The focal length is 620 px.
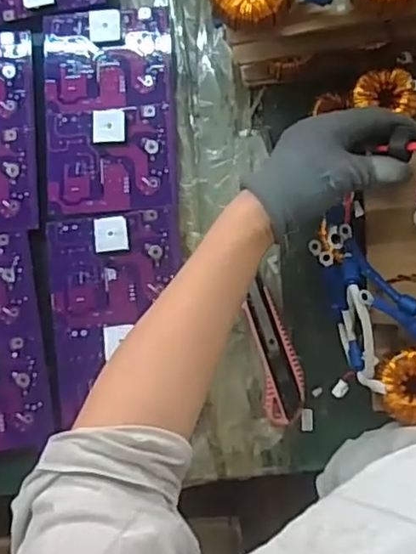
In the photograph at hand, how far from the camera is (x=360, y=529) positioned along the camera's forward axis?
1.049 feet

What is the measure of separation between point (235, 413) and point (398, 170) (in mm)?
288

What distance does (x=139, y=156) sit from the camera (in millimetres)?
595

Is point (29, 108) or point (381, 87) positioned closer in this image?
point (381, 87)

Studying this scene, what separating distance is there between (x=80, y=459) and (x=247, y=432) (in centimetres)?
25.0

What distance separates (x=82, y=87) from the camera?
600 millimetres

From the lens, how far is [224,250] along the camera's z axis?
441 millimetres

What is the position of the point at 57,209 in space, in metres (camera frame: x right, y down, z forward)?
(-0.143, -0.067, 0.607)

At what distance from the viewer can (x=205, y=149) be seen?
23.89 inches

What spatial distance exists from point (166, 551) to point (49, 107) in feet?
1.371

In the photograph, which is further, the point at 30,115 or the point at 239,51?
the point at 30,115

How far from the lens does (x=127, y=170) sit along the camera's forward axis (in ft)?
1.956

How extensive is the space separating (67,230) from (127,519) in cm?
30.9

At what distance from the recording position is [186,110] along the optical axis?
608mm

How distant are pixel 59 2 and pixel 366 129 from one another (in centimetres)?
34.7

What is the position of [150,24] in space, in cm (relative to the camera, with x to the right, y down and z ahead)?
(-5.7, -24.9, 58.7)

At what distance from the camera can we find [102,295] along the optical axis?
23.78 inches

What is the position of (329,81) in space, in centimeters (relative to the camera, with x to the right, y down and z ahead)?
(11.3, -18.2, 54.7)

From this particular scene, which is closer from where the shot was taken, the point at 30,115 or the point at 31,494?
the point at 31,494

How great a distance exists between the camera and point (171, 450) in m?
0.408

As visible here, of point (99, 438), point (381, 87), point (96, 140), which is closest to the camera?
point (99, 438)

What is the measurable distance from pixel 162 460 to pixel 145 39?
0.389 m

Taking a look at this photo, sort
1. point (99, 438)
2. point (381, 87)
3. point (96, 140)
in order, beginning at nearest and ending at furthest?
point (99, 438) → point (381, 87) → point (96, 140)
